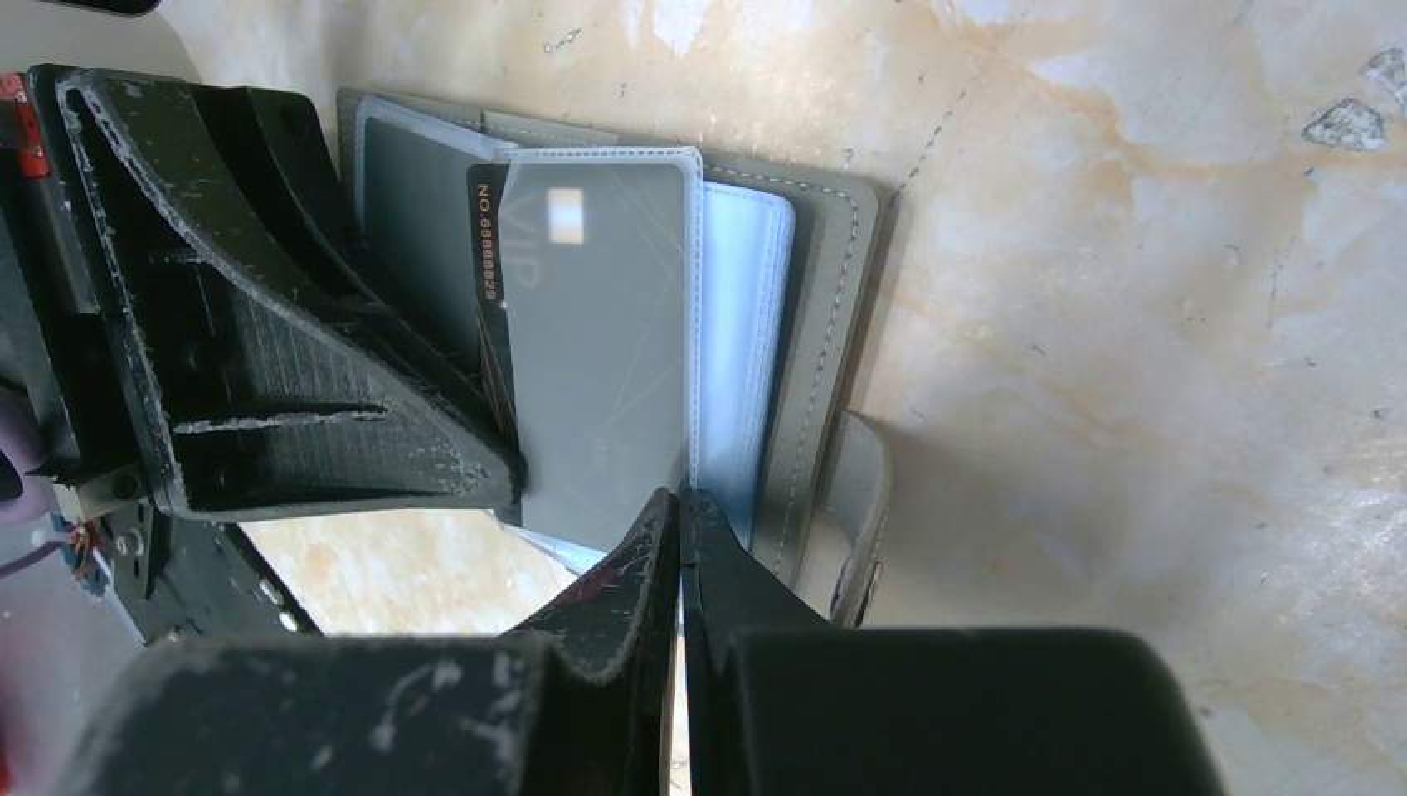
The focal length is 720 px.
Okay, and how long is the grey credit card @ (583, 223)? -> 4 inches end to end.
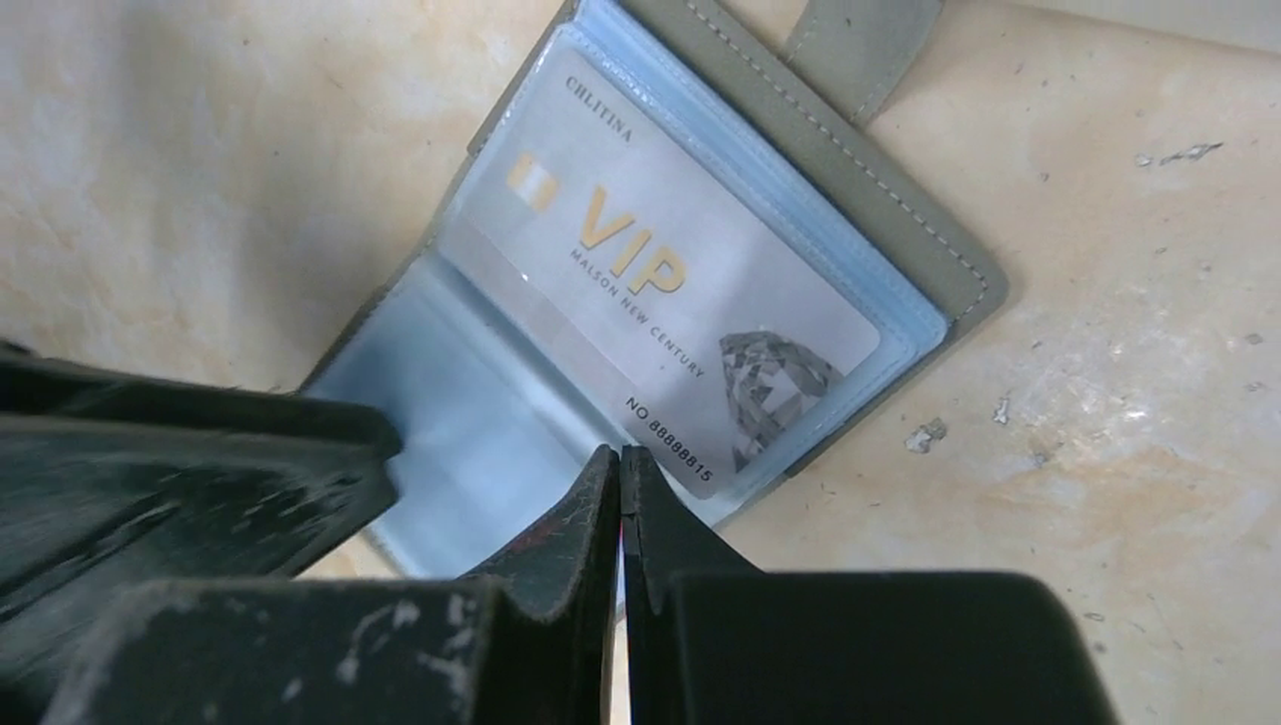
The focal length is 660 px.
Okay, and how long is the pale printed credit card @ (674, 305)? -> 4 inches end to end.
